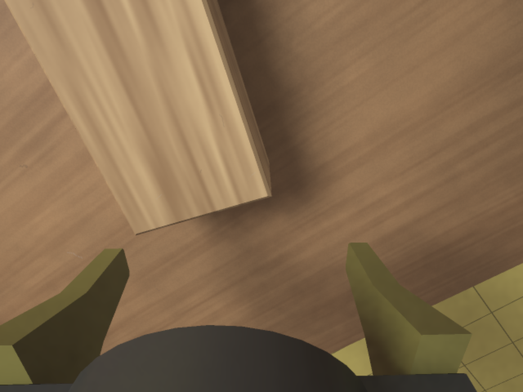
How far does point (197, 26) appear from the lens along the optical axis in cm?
10.4

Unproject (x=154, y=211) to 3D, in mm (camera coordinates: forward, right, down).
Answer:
(132, -43, 6)

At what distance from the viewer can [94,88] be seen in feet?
0.368

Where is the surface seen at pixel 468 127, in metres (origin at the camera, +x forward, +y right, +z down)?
(0.165, 0.103, -0.034)

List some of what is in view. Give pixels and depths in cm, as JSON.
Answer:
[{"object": "block", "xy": [153, 102], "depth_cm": 11.4}]

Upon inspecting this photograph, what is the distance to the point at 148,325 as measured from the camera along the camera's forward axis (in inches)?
8.65

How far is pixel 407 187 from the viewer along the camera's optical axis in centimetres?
17.8

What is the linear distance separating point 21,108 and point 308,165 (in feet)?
0.471

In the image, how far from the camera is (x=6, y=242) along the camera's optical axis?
191 mm

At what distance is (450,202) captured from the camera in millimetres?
183

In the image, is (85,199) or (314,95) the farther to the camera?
(85,199)

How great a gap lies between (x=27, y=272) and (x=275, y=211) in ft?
0.510

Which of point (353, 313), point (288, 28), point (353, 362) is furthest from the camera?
point (353, 362)

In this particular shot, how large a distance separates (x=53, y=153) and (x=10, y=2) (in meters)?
0.083

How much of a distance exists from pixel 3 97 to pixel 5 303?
0.438 feet

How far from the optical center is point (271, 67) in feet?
0.500

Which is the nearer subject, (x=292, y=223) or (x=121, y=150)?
(x=121, y=150)

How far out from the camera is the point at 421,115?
16.2cm
